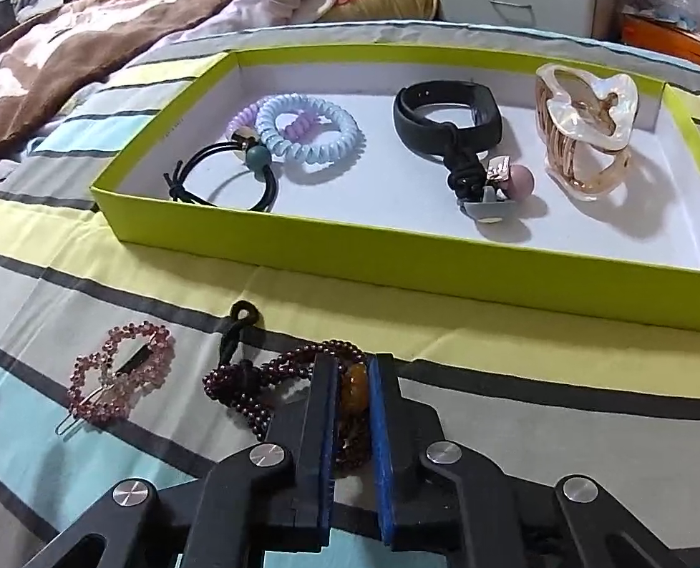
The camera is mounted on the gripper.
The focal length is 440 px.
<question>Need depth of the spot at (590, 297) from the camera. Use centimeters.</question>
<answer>13.3 cm.</answer>
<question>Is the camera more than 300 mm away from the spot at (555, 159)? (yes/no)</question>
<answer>No.</answer>
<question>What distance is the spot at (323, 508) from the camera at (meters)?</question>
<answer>0.071 m.</answer>
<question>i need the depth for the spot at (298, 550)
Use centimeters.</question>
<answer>6.8 cm.</answer>
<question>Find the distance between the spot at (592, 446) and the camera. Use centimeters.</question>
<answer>11.5 cm.</answer>
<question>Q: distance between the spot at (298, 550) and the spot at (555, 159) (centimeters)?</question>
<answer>18.7 cm.</answer>
